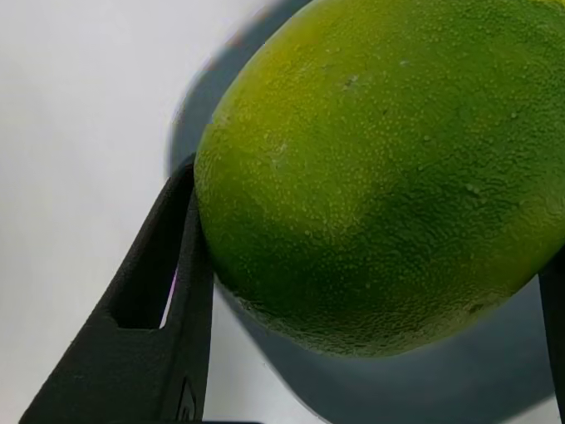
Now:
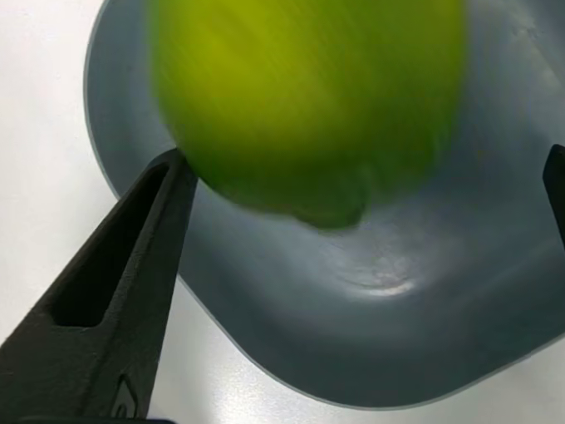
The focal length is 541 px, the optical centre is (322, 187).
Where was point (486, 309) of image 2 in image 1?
[510, 358]
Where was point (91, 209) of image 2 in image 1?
hidden
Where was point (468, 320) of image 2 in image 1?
[494, 368]
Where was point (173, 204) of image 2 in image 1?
on the gripper
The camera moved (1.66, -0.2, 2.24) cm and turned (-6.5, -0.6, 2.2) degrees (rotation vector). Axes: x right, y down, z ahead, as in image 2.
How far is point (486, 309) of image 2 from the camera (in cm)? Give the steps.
Match in image 1: (510, 358)
Lens distortion: small
Corrected for the turn = (510, 358) rotated by (6.5, 0.6, -2.2) degrees = (516, 286)
Shift in x = 516 - 486 = 30 px
Pixels from centre = 516 - 322 = 194 px
Depth = (focal length × move right - pixels from centre × move ahead) / shift = (541 × 1.66 - 194 × 2.24) / 30 = (898.06 - 434.56) / 30 = 463.5 / 30 = 15.4 cm
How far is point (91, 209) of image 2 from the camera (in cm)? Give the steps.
Match in image 1: hidden, so can't triangulate
Estimated depth ≈ 17.4 cm
